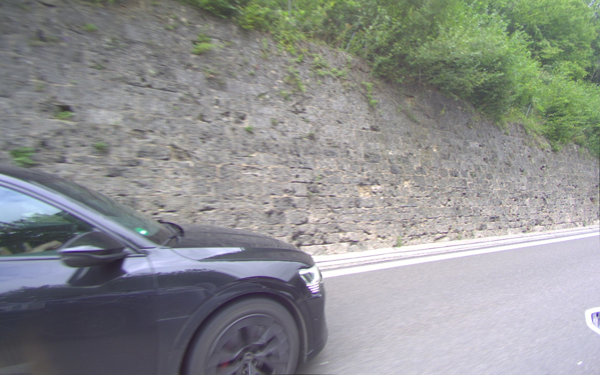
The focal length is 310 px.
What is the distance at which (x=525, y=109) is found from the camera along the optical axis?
1442 cm

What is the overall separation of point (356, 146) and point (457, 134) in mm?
4681

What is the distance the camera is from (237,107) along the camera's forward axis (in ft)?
20.6

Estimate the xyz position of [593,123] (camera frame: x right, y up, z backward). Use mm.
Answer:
(16110, 3502, -17006)

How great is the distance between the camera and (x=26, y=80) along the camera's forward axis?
15.2 ft

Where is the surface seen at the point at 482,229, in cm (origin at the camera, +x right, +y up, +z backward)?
(579, -121, -988)

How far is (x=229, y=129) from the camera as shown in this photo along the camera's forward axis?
6.09 m

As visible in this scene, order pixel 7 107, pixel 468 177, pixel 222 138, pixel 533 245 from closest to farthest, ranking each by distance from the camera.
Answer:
pixel 7 107
pixel 222 138
pixel 533 245
pixel 468 177

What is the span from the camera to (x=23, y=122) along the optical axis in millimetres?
4478

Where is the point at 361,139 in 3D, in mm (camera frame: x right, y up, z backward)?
(1516, 1249, -7930)

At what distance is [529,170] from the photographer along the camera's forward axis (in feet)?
41.0

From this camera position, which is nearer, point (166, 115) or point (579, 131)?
point (166, 115)

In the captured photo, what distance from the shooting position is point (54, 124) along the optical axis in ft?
15.4

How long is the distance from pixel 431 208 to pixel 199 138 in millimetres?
6514

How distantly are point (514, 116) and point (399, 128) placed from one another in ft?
24.1

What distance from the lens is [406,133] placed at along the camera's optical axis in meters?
8.94

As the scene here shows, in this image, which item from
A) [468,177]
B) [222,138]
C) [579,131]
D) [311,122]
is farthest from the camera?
[579,131]

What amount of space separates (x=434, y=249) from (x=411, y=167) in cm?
232

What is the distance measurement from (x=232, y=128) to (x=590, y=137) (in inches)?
811

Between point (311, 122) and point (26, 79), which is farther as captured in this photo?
point (311, 122)

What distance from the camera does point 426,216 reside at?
8612 mm

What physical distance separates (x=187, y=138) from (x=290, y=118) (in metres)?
2.32

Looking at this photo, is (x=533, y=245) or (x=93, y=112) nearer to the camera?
(x=93, y=112)
